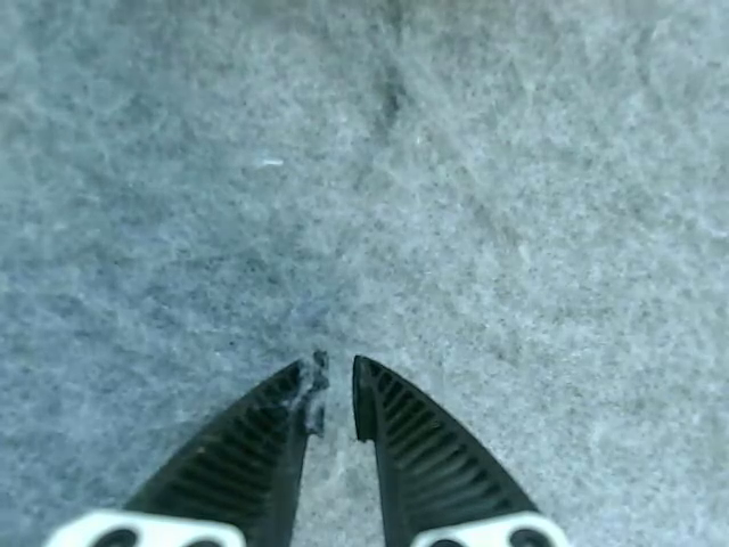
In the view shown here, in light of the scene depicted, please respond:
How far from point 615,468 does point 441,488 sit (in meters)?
0.08

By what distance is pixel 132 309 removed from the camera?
12.3 centimetres

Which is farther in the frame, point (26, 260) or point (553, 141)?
point (553, 141)

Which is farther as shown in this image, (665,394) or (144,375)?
(665,394)

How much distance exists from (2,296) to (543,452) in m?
0.14

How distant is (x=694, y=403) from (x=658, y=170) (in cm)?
6.7

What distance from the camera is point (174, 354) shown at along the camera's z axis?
0.406 feet

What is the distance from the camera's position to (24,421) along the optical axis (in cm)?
11.7

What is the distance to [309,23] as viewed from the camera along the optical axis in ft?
0.45

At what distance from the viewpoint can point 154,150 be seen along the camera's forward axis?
0.415ft

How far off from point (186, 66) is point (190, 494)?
0.10 meters

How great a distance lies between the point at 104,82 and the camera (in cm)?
12.6

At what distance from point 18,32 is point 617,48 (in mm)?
159

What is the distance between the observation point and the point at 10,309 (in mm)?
118

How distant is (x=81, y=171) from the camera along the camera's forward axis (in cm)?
12.3

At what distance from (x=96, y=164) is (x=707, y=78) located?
0.566 ft

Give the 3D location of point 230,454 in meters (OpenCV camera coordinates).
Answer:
(-0.026, 0.031, 0.090)

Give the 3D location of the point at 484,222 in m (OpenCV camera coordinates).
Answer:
(0.029, -0.014, 0.139)

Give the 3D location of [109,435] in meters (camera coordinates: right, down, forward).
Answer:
(-0.062, 0.038, 0.120)

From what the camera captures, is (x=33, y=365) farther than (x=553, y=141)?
No

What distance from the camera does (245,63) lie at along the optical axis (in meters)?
0.13
